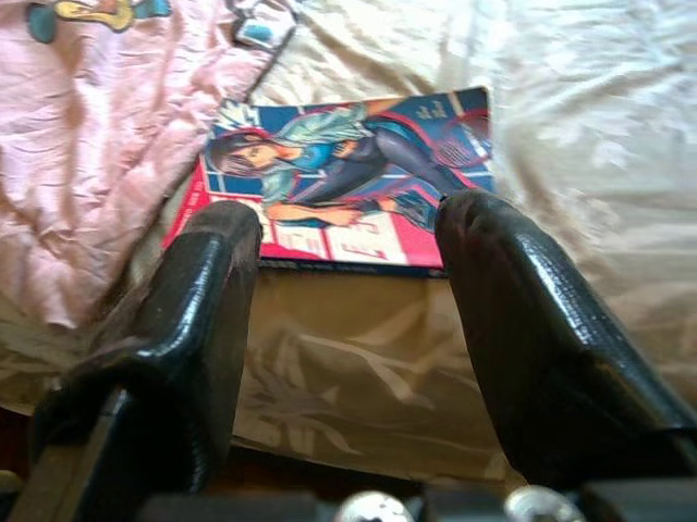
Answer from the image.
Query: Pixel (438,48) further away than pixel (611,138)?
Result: Yes.
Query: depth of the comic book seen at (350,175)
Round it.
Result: 30 cm.
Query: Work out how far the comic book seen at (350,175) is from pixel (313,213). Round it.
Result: 4 cm.
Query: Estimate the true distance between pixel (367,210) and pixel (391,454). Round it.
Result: 21 cm.
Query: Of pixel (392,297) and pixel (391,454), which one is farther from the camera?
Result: Pixel (391,454).
